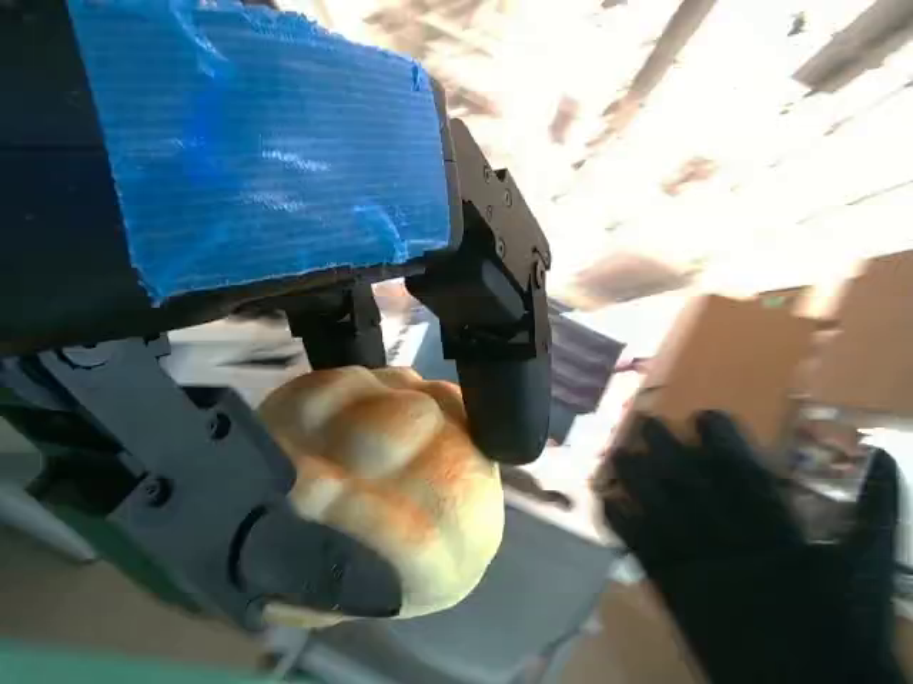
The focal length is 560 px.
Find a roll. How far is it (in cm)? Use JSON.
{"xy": [378, 492], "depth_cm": 11.0}
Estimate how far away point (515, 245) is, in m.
0.108
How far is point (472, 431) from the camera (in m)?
0.130
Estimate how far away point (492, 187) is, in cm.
10.2
